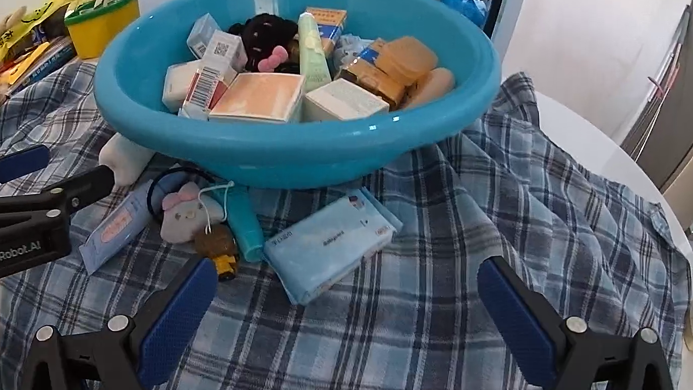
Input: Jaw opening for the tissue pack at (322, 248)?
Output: 4.2 centimeters
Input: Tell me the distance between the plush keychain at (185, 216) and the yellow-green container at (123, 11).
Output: 41.9 centimeters
